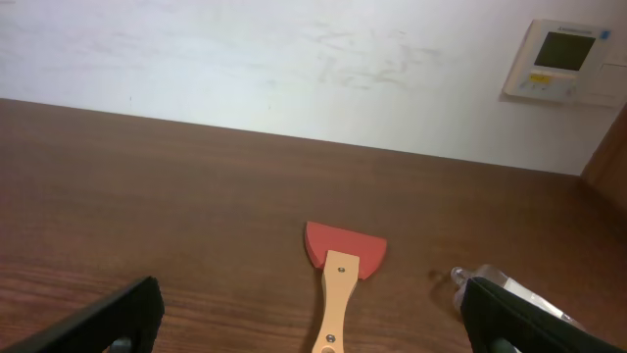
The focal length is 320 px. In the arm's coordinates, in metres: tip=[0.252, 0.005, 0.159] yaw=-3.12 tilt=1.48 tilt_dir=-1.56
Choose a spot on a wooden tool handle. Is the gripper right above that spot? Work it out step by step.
Wooden tool handle: pixel (343, 263)
Where the gripper would land: below the image
Offset right in the image ~ 0.054 m
Offset up in the image ~ 0.173 m
Image right, in the arm's axes = (cos(yaw), sin(yaw)) = (cos(-3.12), sin(-3.12)) = (-1.000, -0.022)
Image up, in the arm's axes = (-sin(yaw), cos(yaw)) = (0.022, -1.000)
Move = offset right * image right + offset up * image up = 0.054 * (-1.000, -0.022) + 0.173 * (0.022, -1.000) = (-0.050, -0.174) m
New position = tip + move = (0.252, 0.005) + (-0.050, -0.174) = (0.202, -0.169) m
Length of the move = sqrt((-0.050)**2 + (-0.174)**2) = 0.181 m
Lined up (within 0.02 m)? 0.181 >= 0.02, so no
